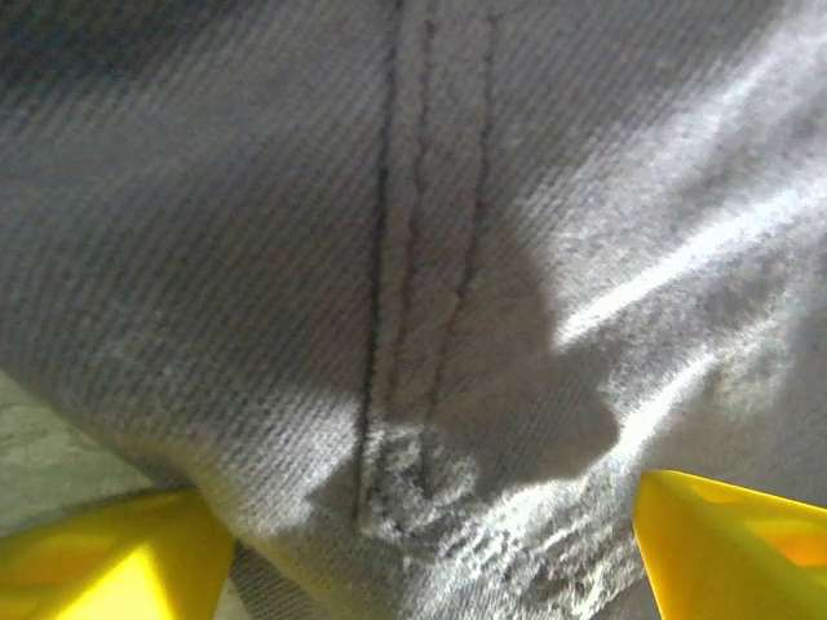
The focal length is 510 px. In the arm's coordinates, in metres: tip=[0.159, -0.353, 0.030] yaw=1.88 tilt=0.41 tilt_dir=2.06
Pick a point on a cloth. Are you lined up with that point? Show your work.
Cloth: at (427, 260)
Spot straight below the gripper: (426, 501)
Gap right in the picture ≈ 0.000 m
Gap up in the picture ≈ 0.046 m
Picture right, in the arm's axes = (cos(yaw), sin(yaw)) = (cos(1.88), sin(1.88)) = (-0.304, 0.953)
Picture up, in the arm's axes = (-sin(yaw), cos(yaw)) = (-0.953, -0.304)
Move = gap right * picture right + gap up * picture up = 0.000 * (-0.304, 0.953) + 0.046 * (-0.953, -0.304) = (-0.044, -0.014) m
Target = tip + move = (0.159, -0.353) + (-0.044, -0.014) = (0.115, -0.367) m
Distance to move = sqrt((-0.044)^2 + (-0.014)^2) = 0.046 m
Lined up (within 0.02 m)? 0.046 >= 0.02, so no
